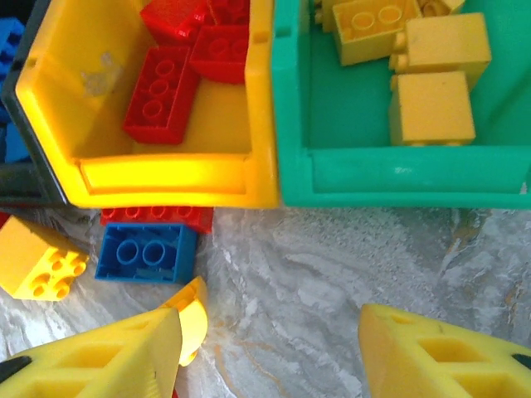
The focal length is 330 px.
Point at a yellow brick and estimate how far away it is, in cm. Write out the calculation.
Pixel: (449, 43)
Edge pixels: (398, 34), (491, 55)
Span in the image = sqrt((491 - 398)**2 + (55 - 34)**2) = 95 px
Actual span ~ 4.7 cm
Depth = focal length * actual span / span in the image = 330 * 4.7 / 95 = 16.3 cm
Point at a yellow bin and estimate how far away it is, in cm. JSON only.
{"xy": [84, 64], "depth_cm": 17.9}
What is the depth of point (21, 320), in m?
0.199
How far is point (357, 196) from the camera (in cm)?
14.8
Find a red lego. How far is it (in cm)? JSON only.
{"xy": [161, 104], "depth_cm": 20.2}
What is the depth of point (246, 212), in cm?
19.4
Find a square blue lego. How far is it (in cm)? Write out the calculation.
Pixel: (148, 253)
Edge pixels: (101, 251), (194, 254)
Span in the image = sqrt((194 - 101)**2 + (254 - 251)**2) = 93 px
Actual span ~ 5.1 cm
Depth = focal length * actual span / span in the image = 330 * 5.1 / 93 = 18.1 cm
